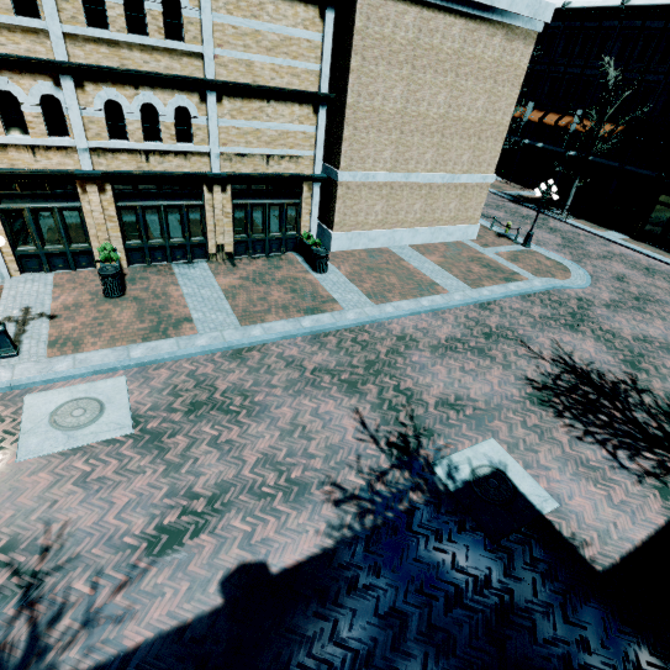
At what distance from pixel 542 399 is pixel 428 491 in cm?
528

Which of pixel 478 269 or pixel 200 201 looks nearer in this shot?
pixel 200 201

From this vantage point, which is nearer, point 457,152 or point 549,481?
point 549,481

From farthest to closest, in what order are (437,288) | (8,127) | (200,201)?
(437,288) → (200,201) → (8,127)

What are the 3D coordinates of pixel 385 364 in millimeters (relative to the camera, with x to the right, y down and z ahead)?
(1565, 910, 11956)

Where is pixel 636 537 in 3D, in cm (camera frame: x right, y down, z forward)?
(630, 423, 789)

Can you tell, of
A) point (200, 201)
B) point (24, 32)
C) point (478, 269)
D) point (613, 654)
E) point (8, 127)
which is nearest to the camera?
point (613, 654)

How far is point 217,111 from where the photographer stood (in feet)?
44.7

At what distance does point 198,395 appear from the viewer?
10093 mm

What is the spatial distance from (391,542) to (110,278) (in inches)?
444

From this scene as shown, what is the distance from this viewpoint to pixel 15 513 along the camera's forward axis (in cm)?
723

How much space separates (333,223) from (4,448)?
13.9 metres

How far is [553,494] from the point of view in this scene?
8596 mm

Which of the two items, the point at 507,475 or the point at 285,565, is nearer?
the point at 285,565

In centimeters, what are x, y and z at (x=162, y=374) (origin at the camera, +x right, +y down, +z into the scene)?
(-452, 105, 1061)

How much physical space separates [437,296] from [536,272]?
23.2 ft

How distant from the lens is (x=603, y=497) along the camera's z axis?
28.3 feet

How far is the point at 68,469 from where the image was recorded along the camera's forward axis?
26.4ft

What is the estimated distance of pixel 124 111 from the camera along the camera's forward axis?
1251 cm

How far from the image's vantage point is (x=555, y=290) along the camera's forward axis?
59.1ft

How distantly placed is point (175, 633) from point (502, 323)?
44.1 feet

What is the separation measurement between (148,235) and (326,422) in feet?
33.9

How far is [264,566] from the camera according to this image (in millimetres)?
6818
